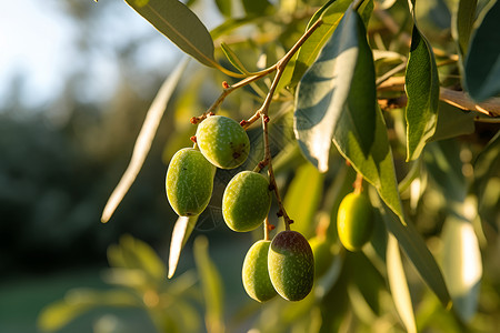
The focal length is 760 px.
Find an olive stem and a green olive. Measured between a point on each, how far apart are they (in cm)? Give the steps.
Olive stem: at (261, 74), depth: about 26.0 cm
Green olive: at (189, 182), depth: about 25.1 cm
Gap across the image: about 4.4 cm
Depth gap = 26.0 - 25.1 = 0.9 cm
Straight-line distance = sqrt(gap across the image^2 + depth gap^2) = sqrt(4.4^2 + 0.9^2) = 4.5 cm
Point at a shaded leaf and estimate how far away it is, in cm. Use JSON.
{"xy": [338, 94], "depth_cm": 20.3}
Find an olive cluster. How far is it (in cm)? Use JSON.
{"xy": [241, 209], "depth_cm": 25.0}
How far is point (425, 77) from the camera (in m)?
0.248
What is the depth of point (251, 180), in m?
0.251
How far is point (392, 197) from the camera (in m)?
0.232
